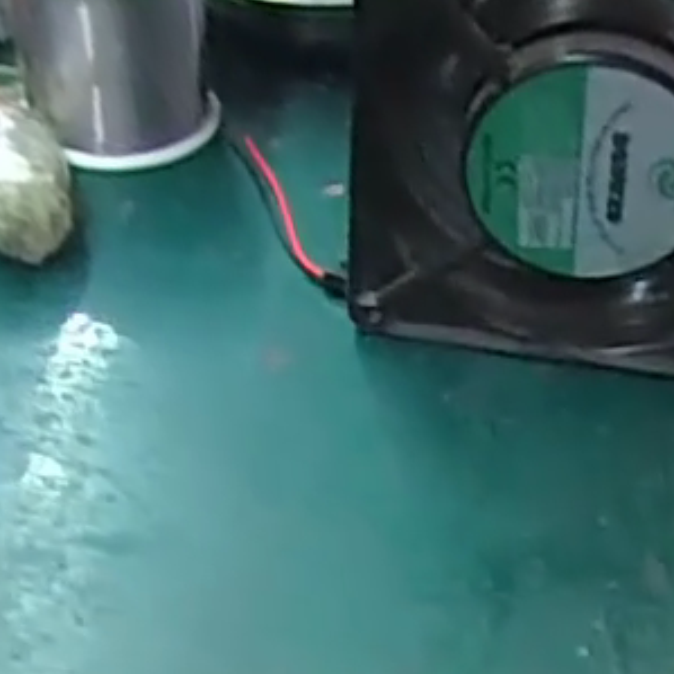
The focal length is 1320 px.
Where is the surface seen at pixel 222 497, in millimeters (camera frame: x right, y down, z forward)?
(-28, 40, 326)

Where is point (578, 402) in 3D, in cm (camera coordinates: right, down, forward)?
(6.6, 1.8, 35.6)

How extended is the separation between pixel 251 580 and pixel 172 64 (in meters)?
0.207

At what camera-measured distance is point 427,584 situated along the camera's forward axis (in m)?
0.303

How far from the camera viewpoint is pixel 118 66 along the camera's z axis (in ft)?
1.409

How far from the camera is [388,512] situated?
1.054 ft

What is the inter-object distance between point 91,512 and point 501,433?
0.351 feet

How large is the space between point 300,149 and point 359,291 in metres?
0.097

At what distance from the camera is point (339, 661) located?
0.940ft

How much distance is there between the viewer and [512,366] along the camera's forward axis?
36.5cm

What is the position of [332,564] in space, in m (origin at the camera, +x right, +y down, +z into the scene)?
(-0.001, 0.053, 0.306)

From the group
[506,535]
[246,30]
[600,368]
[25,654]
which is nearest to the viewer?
[25,654]

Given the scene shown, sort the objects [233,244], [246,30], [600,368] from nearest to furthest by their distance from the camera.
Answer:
1. [600,368]
2. [233,244]
3. [246,30]

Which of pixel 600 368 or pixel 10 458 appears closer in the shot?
pixel 10 458

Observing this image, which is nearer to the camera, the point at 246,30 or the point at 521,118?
the point at 521,118

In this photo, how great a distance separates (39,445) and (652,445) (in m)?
0.158

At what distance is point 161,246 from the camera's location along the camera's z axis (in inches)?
15.84

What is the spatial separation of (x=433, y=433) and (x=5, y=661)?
0.403 ft

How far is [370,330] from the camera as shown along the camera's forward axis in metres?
0.370

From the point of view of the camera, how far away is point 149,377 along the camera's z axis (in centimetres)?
35.8

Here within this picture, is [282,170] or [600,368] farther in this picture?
[282,170]

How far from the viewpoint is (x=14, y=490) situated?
32.2cm

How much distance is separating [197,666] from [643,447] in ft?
0.434
